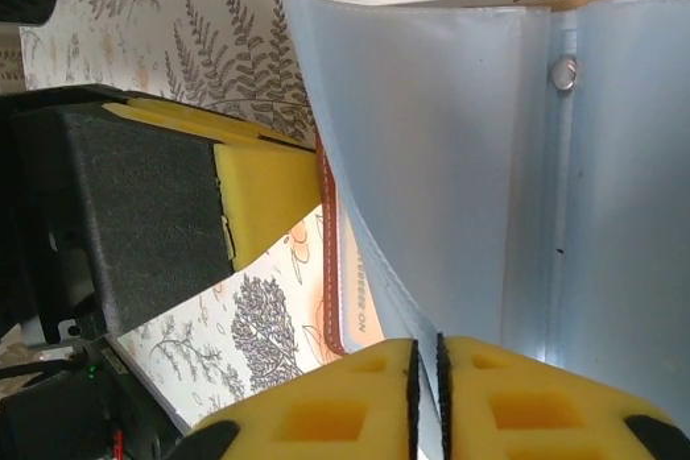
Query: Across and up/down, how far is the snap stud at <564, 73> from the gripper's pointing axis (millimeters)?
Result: Right by 28 millimeters, up by 44 millimeters.
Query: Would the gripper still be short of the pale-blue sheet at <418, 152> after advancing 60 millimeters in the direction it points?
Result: No.
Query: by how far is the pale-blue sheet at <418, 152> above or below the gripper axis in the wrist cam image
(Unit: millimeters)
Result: Up by 23 millimeters.
